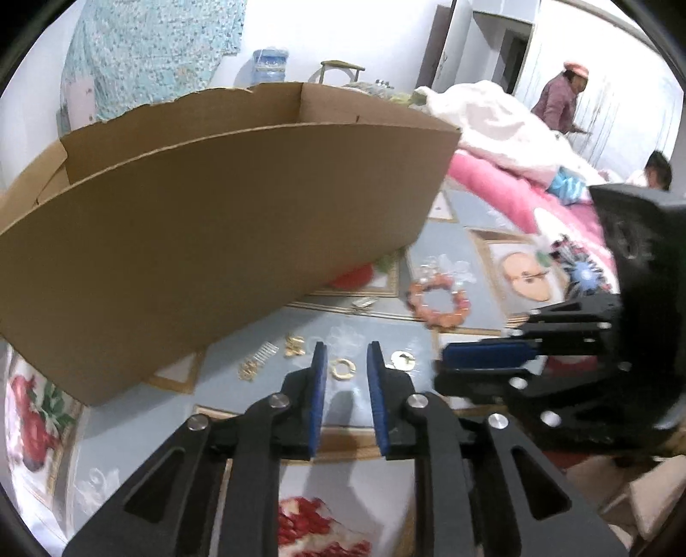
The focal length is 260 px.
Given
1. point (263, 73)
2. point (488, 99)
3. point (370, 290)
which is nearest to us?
point (370, 290)

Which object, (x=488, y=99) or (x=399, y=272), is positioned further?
(x=488, y=99)

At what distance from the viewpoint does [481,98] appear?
1.295 feet

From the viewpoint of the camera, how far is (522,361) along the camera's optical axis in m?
0.11

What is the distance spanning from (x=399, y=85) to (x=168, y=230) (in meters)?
2.54

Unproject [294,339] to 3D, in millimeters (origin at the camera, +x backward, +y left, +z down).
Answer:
(-137, 25, 26)

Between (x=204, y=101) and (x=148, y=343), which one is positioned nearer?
(x=148, y=343)

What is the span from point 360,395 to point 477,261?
0.512 ft

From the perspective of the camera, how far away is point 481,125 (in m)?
0.41

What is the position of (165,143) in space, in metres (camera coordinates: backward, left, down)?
(-0.176, 0.165, -0.136)

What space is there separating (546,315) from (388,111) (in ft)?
0.61

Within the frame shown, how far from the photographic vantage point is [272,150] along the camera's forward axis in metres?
0.07

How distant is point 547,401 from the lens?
0.254ft

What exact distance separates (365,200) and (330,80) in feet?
6.71

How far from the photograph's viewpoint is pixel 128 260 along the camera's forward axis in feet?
0.21

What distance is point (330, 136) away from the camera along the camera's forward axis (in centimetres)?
8.3

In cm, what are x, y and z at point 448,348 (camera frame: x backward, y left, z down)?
(-13.5, -5.8, 3.3)

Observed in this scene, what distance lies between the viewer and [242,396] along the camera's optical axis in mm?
110

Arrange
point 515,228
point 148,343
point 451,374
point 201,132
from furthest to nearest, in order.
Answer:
point 515,228 → point 201,132 → point 451,374 → point 148,343

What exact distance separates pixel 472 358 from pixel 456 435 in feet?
0.24

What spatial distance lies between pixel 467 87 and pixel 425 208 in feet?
1.66

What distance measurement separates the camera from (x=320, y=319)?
148 mm

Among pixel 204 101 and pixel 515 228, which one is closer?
pixel 204 101
